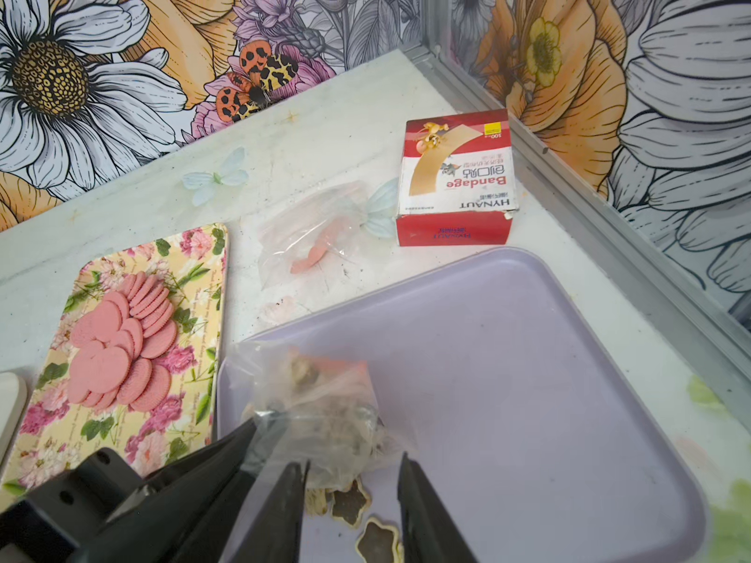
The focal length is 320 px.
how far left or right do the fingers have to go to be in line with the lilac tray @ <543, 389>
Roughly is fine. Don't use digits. Fourteen centimetres right
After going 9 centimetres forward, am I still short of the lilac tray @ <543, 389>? Yes
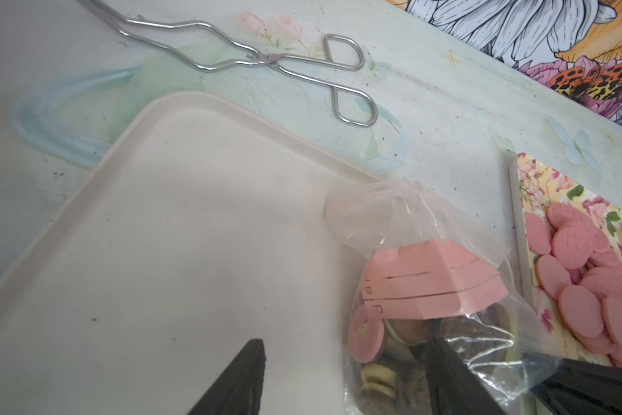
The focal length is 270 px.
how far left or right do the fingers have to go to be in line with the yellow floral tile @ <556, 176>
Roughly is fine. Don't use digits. Twenty-seven centimetres right
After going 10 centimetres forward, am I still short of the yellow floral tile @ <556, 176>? Yes
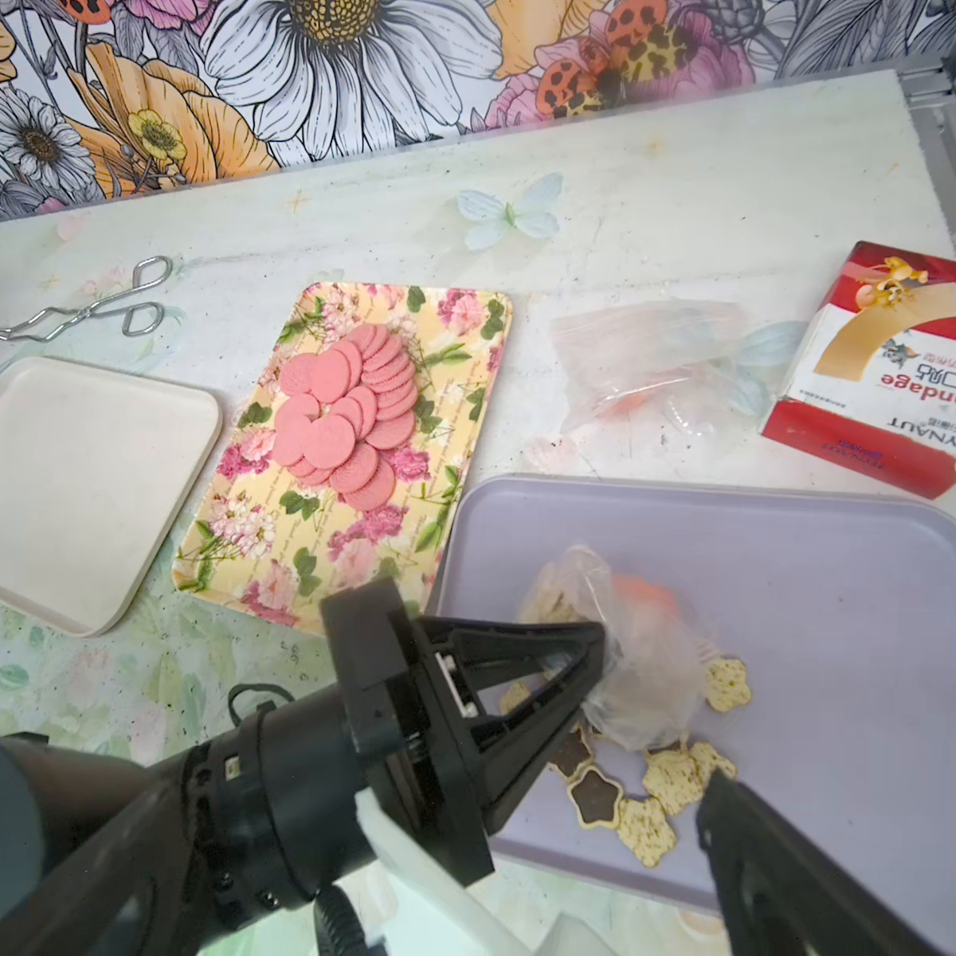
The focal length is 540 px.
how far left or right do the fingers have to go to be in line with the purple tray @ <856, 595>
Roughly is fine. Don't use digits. Twenty-four centimetres right
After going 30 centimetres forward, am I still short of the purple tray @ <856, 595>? No
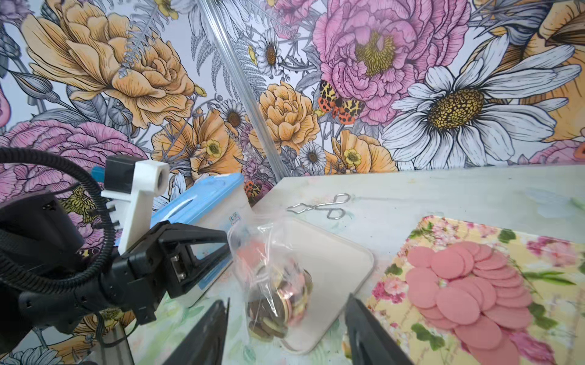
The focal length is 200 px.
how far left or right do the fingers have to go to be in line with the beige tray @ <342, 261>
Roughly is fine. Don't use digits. Eleven centimetres right
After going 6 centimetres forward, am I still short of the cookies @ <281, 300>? Yes
